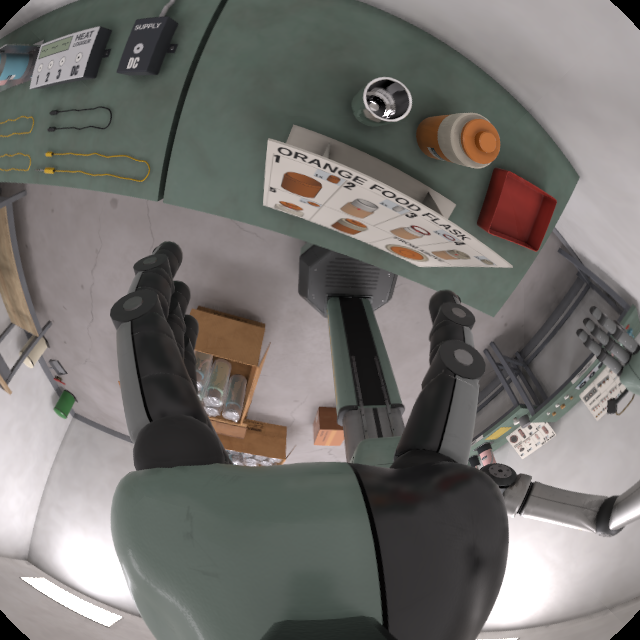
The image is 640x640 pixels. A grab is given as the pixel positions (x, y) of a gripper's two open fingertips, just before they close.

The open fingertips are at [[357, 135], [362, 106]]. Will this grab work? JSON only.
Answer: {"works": false, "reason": "finger_hits_object"}

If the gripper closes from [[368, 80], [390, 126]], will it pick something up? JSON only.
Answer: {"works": true}

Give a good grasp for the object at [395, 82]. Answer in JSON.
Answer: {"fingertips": [[355, 92], [379, 126]]}

